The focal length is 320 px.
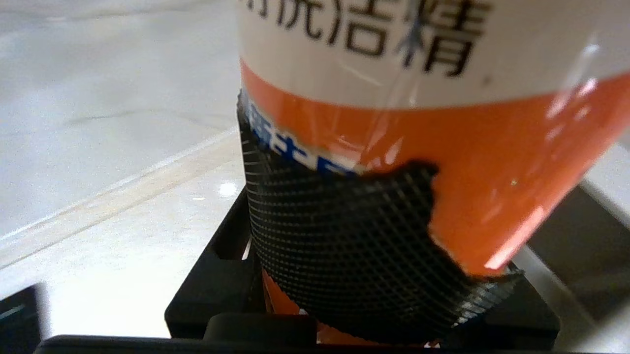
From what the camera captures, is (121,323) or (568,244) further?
(568,244)

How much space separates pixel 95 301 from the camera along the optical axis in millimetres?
440

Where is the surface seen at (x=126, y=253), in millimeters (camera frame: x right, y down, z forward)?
(-282, 110, 474)

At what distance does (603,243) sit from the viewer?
525mm

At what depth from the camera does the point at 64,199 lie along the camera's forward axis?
0.455 meters

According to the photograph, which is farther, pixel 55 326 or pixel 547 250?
pixel 547 250

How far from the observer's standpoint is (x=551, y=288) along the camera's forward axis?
625mm

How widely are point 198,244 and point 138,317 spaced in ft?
0.394

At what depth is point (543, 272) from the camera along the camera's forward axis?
2.116 ft

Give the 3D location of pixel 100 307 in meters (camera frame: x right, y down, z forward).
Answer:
(-0.296, 0.175, 0.436)

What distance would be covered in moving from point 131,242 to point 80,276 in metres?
0.078

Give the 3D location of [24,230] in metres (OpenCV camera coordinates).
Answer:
(-0.419, 0.073, 0.457)

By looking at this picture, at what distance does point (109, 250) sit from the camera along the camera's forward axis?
0.478 m

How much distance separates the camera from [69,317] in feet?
1.408

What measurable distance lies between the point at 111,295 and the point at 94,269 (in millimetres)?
54

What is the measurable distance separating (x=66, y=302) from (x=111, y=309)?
0.223 feet

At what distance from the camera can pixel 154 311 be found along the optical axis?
1.411ft

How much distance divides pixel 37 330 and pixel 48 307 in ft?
0.093

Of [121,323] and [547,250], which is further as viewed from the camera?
[547,250]

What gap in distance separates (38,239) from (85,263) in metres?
0.080

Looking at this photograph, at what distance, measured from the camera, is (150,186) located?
51.1 cm
